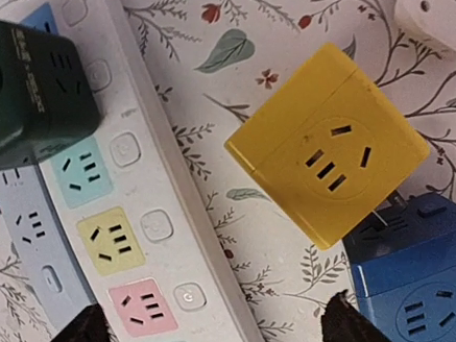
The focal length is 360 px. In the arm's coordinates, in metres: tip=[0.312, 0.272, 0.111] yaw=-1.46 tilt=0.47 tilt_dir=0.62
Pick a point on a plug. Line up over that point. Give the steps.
Plug: pixel (329, 147)
Where the gripper would land: (258, 227)
Error right in the image ≈ 0.033 m
Error up in the image ≈ 0.048 m
Image right, in the arm's axes = (cos(yaw), sin(yaw)) = (cos(-1.46), sin(-1.46)) = (0.111, -0.994)
Image up, in the arm's axes = (-sin(yaw), cos(yaw)) = (0.994, 0.111)
Move = error right * image right + error up * image up = 0.033 * (0.111, -0.994) + 0.048 * (0.994, 0.111) = (0.051, -0.027) m
New position = tip + move = (0.312, 0.272) + (0.051, -0.027) = (0.363, 0.245) m
Length of the move = sqrt(0.051^2 + (-0.027)^2) = 0.058 m
Lined up already (within 0.02 m)? 0.058 >= 0.02, so no
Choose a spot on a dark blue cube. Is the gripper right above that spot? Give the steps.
Dark blue cube: pixel (416, 267)
Where the gripper would land: (258, 227)
Error right in the image ≈ 0.071 m
Error up in the image ≈ -0.001 m
Image right, in the arm's axes = (cos(yaw), sin(yaw)) = (cos(-1.46), sin(-1.46)) = (0.111, -0.994)
Image up, in the arm's axes = (-sin(yaw), cos(yaw)) = (0.994, 0.111)
Move = error right * image right + error up * image up = 0.071 * (0.111, -0.994) + (-0.001) * (0.994, 0.111) = (0.007, -0.071) m
New position = tip + move = (0.312, 0.272) + (0.007, -0.071) = (0.319, 0.201) m
Length of the move = sqrt(0.007^2 + (-0.071)^2) = 0.071 m
Lined up (within 0.02 m)? 0.071 >= 0.02, so no
